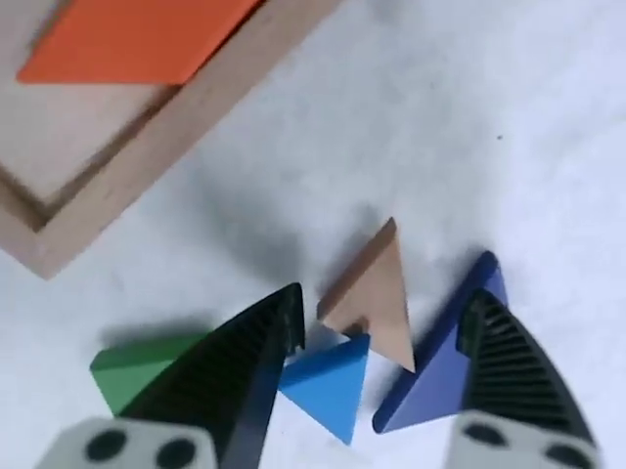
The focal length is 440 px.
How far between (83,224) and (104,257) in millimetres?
14

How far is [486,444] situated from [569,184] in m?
0.073

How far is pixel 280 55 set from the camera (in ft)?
0.300

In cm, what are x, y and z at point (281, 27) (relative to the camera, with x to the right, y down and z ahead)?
(-0.9, -4.2, 8.9)

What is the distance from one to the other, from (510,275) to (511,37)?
61mm

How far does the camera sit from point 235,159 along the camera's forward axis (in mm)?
106

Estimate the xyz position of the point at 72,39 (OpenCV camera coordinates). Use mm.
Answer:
(-49, -38, 85)

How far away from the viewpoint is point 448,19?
0.097 metres

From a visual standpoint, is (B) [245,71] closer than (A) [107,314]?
Yes

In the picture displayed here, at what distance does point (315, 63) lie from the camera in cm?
9.9

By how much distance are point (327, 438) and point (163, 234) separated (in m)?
0.085

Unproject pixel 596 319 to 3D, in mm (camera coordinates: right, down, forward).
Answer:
(80, 25, 131)

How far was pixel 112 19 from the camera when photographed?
84mm

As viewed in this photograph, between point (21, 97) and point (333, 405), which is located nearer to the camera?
point (21, 97)

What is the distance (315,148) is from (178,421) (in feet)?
0.215

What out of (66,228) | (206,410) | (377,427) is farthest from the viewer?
(377,427)

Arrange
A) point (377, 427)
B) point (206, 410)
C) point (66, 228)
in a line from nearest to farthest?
point (206, 410) → point (66, 228) → point (377, 427)

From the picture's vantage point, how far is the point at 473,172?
111 mm

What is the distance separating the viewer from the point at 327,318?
11.5 cm

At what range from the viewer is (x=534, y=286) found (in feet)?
0.411

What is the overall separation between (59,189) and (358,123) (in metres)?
0.074

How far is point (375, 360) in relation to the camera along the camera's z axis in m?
0.133

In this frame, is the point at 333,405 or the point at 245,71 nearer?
the point at 245,71
